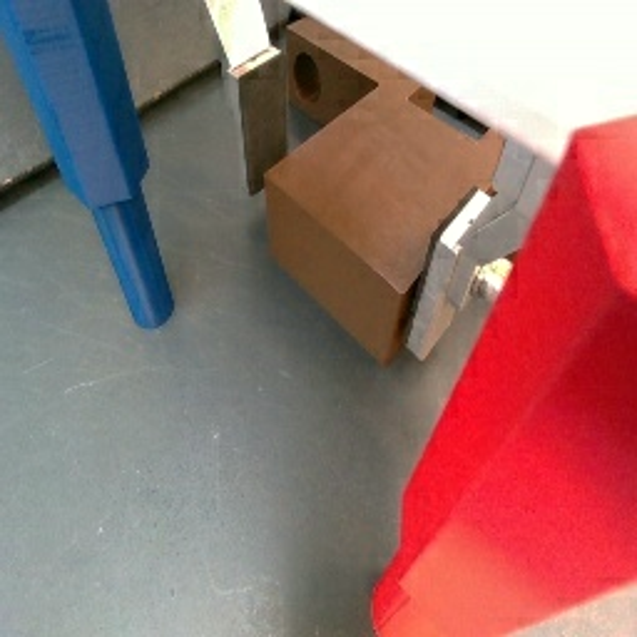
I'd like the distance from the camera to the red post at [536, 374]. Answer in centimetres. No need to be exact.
From where the picture was taken, the red post at [536, 374] is about 3 centimetres away.
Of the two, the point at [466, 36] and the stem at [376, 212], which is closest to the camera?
Comparing the point at [466, 36] and the stem at [376, 212], the smaller distance from the camera belongs to the point at [466, 36].
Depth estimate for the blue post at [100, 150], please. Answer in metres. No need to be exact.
The blue post at [100, 150] sits 0.10 metres from the camera.
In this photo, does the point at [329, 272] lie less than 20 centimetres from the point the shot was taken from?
yes
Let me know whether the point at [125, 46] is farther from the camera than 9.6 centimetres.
yes
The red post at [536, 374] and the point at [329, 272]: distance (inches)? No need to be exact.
The direct distance between the red post at [536, 374] and the point at [329, 272] works out to 4 inches.
